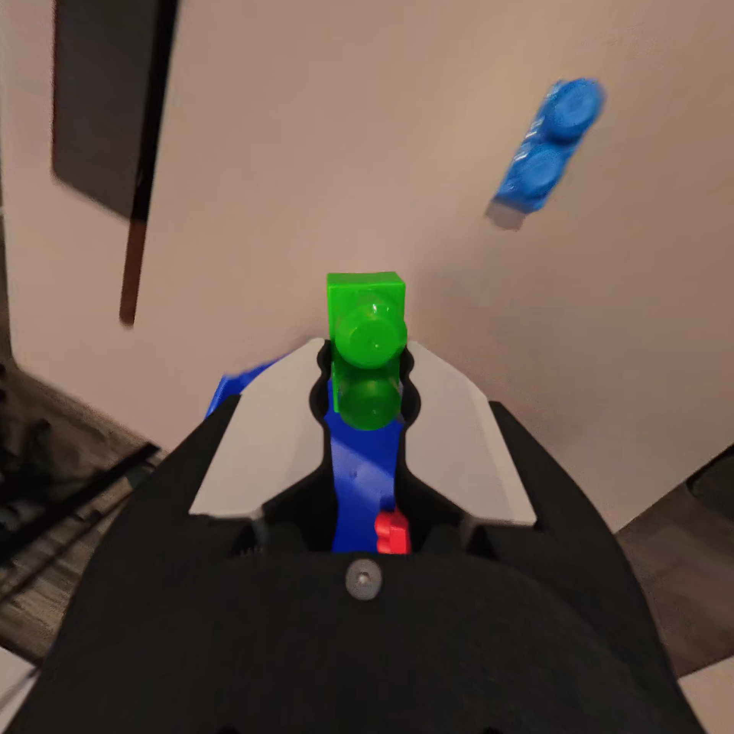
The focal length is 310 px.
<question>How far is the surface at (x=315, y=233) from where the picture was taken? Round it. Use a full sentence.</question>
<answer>From where the picture was taken, the surface at (x=315, y=233) is about 28 centimeters away.</answer>
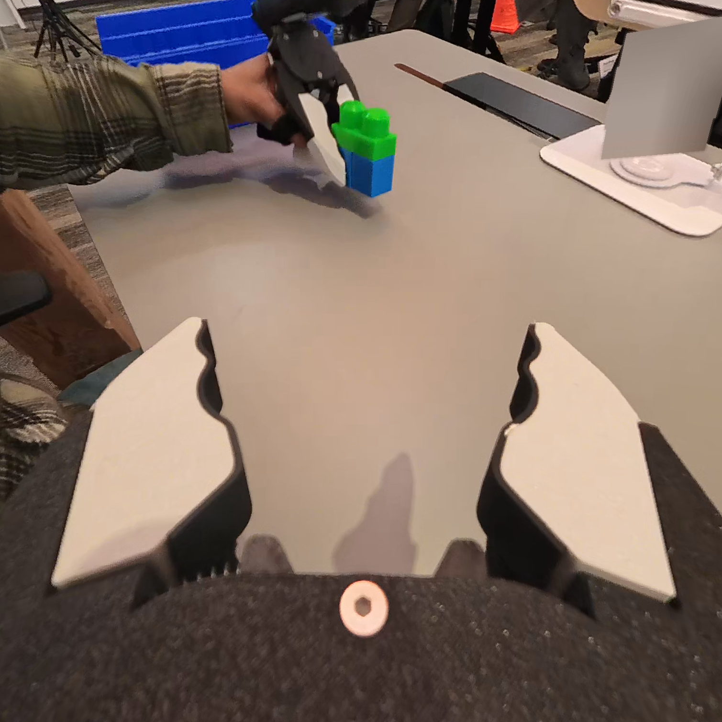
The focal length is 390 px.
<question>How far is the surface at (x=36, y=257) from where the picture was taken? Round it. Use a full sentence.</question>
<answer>From where the picture was taken, the surface at (x=36, y=257) is about 74 centimeters away.</answer>
